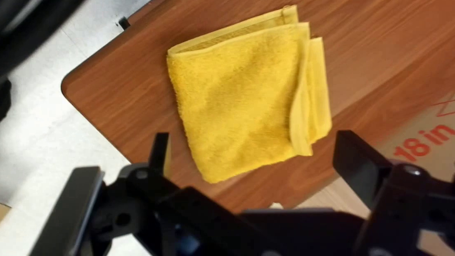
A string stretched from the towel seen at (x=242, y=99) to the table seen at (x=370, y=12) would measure 7.2 inches.
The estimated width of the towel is 6.9 inches.
